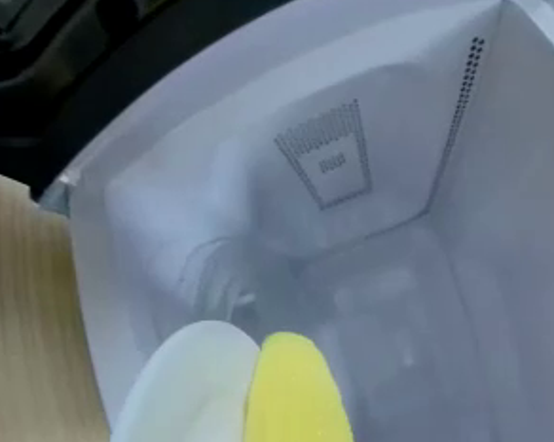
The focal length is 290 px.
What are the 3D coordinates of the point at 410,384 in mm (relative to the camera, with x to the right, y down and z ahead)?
(146, 165, 251)

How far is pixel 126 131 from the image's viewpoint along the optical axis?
4.22 inches

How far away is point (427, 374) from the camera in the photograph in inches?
9.80

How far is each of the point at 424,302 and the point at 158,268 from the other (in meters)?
0.263

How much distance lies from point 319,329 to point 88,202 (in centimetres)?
25.7

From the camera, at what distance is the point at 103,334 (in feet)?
0.327

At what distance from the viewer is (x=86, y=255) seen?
0.113 metres

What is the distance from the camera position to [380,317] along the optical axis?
0.935 feet

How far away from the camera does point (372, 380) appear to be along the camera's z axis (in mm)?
265

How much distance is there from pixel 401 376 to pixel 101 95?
327 millimetres

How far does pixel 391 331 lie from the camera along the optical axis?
0.907 feet

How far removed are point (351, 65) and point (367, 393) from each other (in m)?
0.296

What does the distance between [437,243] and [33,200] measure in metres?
0.330

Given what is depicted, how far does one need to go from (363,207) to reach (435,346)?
0.534ft

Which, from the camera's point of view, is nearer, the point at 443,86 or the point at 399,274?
the point at 443,86

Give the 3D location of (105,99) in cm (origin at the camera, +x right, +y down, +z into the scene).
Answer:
(-6.0, -4.7, 9.8)

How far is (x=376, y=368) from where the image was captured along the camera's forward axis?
10.56 inches

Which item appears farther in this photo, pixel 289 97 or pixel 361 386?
pixel 361 386

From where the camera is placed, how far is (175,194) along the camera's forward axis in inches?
5.34

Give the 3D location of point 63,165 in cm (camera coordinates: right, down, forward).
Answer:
(-8.9, -2.9, 11.1)
